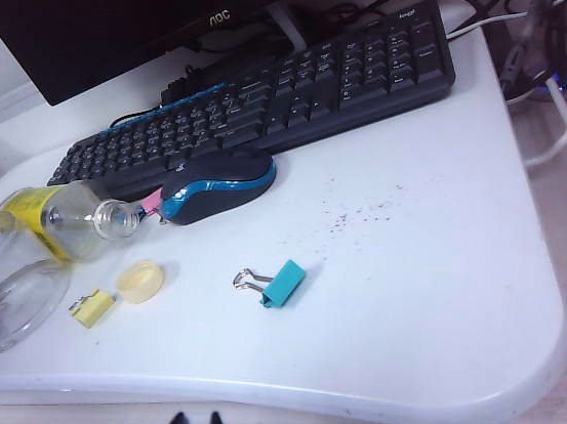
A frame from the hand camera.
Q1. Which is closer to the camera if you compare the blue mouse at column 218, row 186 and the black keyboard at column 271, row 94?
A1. The blue mouse.

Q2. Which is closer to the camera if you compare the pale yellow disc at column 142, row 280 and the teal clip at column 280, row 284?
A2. The teal clip.

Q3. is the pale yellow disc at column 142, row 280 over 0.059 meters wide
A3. No.

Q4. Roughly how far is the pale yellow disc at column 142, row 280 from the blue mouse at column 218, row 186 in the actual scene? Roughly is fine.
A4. 9 centimeters or so.

